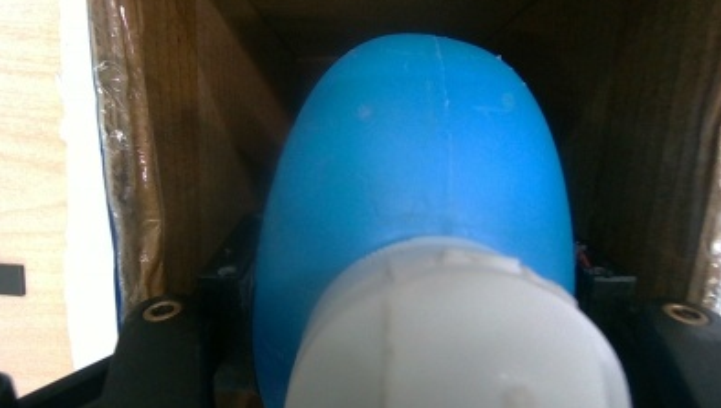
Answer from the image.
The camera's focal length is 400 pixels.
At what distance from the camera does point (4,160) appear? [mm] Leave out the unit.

245

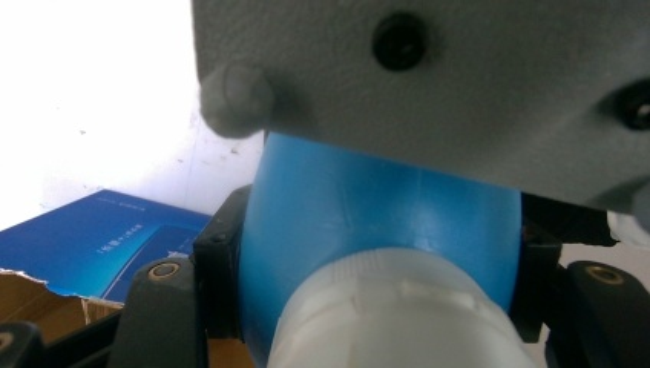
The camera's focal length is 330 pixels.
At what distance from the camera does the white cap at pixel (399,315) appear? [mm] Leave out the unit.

49

